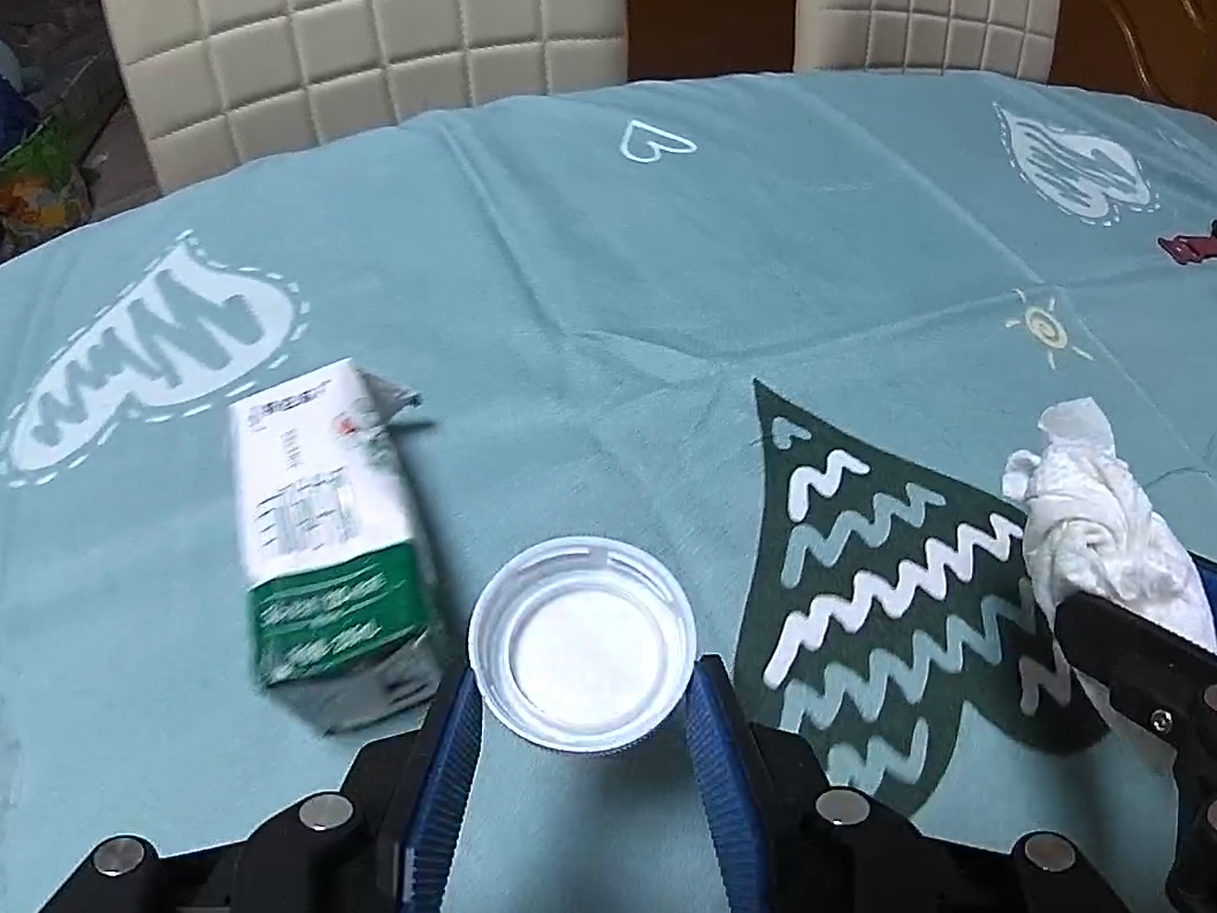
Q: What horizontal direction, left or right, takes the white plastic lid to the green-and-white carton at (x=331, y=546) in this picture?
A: left
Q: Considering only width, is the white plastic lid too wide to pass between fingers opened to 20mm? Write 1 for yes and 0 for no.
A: 1
